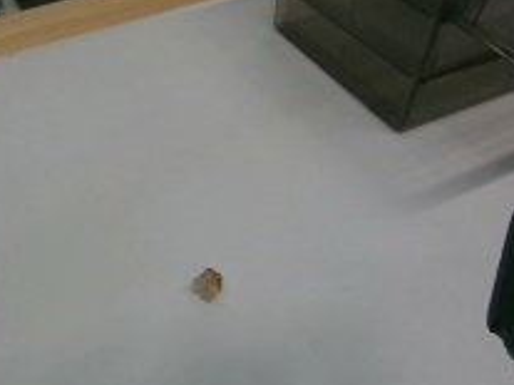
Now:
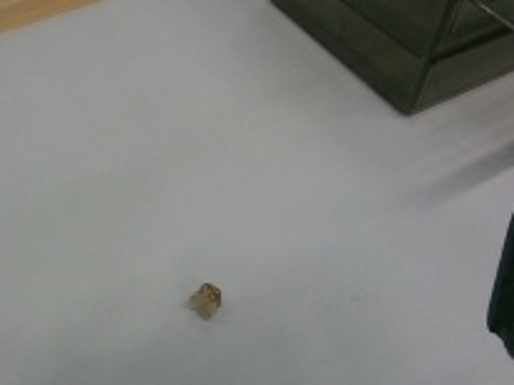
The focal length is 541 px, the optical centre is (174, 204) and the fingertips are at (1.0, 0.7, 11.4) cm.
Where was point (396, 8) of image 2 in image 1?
[389, 33]
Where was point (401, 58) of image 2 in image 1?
[395, 80]
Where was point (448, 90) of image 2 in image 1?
[438, 110]
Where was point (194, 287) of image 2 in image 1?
[197, 272]
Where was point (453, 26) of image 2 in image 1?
[440, 48]
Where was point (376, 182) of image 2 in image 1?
[369, 189]
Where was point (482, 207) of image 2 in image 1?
[467, 215]
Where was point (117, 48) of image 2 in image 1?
[132, 66]
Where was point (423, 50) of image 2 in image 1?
[413, 71]
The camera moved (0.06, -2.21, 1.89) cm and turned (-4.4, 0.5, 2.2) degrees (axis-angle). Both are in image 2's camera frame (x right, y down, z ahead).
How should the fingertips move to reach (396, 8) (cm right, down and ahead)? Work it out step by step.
Match in image 1: (389, 33)
Lens distortion: small
With the camera's turn undone = (389, 33) rotated by (4.4, -0.5, -2.2) degrees = (382, -22)
Parallax in y = -22 - 8 = -30 px
Pixels from centre = -22 - 204 = -226 px
Depth = (focal length · move down - pixels from centre · move ahead) / parallax = (541 · (-2.21) - (-226) · 1.89) / (-30) = (-1195.61 - (-427.14)) / (-30) = -768.47 / (-30) = 25.6 cm
Right of the camera = (x - centre x) · depth / focal length = (396 - 174) · 25.6 / 541 = 10.5 cm
Down from the camera = (y - centre y) · depth / focal length = (8 - 204) · 25.6 / 541 = -9.3 cm
From the fingertips = (right, down, depth) - fingertips = (10.5, -9.3, 25.6) - (1.0, 0.7, 11.4) = (9.5, -10.0, 14.2) cm
Between the fingers? no
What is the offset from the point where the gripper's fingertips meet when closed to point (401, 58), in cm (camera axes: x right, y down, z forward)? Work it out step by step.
Match in image 1: (395, 80)
Lens distortion: small
With the camera's turn undone = (395, 80) rotated by (4.4, -0.5, -2.2) degrees = (388, 27)
Parallax in y = 27 - 58 = -31 px
Pixels from centre = 27 - 204 = -177 px
Depth = (focal length · move down - pixels from centre · move ahead) / parallax = (541 · (-2.21) - (-177) · 1.89) / (-31) = (-1195.61 - (-334.53)) / (-31) = -861.08 / (-31) = 27.8 cm
Right of the camera = (x - centre x) · depth / focal length = (401 - 174) · 27.8 / 541 = 11.7 cm
Down from the camera = (y - centre y) · depth / focal length = (58 - 204) · 27.8 / 541 = -7.5 cm
From the fingertips = (right, down, depth) - fingertips = (11.7, -7.5, 27.8) - (1.0, 0.7, 11.4) = (10.7, -8.2, 16.4) cm
Between the fingers? no
